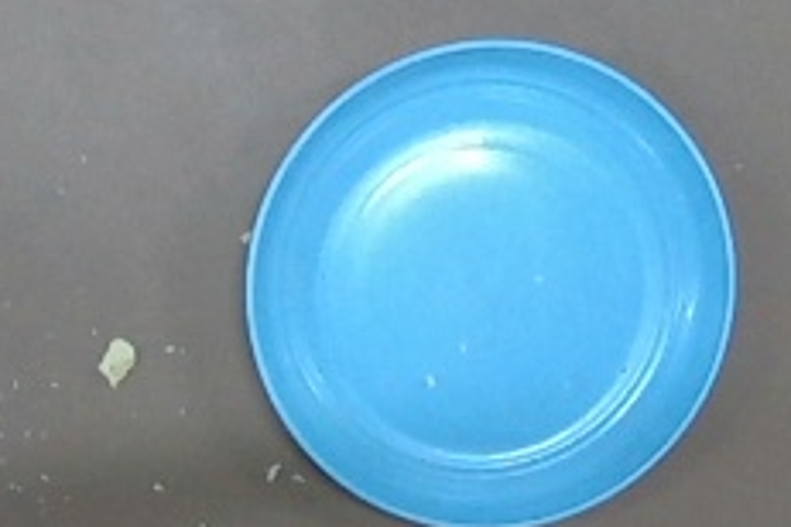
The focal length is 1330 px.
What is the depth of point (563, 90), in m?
0.530
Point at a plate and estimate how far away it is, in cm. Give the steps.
Location: (491, 275)
Edges: (248, 285), (734, 285)
Size in pixels = 734 - 248 = 486 px
Actual size: about 19.7 cm
Depth = focal length * actual size / size in pixels = 1330 * 19.7 / 486 = 53.9 cm
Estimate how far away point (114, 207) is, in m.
0.551
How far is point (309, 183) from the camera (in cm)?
53.4
